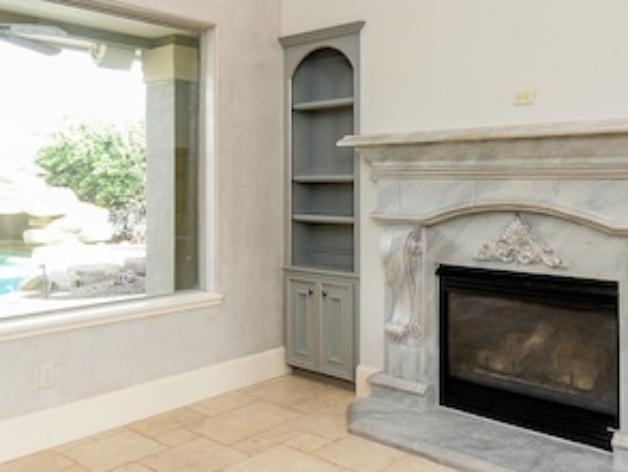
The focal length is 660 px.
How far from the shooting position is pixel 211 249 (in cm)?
432

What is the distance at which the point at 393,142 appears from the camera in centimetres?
367

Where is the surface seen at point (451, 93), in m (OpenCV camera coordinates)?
(0.78, -0.81, 3.64)

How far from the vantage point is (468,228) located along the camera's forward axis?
357cm

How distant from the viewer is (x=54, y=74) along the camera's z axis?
3.65m

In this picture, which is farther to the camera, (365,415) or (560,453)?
(365,415)

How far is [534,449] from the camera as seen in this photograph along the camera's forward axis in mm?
3252

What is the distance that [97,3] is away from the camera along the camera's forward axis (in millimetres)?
3632

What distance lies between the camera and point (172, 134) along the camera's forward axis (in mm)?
4191

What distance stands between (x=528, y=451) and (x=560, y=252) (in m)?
0.96

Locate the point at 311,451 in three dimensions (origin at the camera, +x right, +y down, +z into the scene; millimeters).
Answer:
(-7, 1074, 3448)

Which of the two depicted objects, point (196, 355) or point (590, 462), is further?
point (196, 355)

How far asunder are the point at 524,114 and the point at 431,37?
2.43ft

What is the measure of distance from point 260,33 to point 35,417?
2690 millimetres

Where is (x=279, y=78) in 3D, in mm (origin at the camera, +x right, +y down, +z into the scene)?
(-238, -1114, 4538)

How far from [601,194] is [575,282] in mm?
457

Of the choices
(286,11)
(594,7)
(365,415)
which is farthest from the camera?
(286,11)

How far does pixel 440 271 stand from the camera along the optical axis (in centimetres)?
377

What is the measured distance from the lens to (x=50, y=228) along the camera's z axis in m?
3.70

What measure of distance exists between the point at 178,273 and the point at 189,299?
0.66ft

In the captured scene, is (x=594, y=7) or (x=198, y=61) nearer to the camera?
(x=594, y=7)

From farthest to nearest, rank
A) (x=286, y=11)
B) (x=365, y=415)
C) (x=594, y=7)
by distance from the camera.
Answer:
(x=286, y=11) > (x=365, y=415) > (x=594, y=7)

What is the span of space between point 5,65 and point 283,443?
248 cm
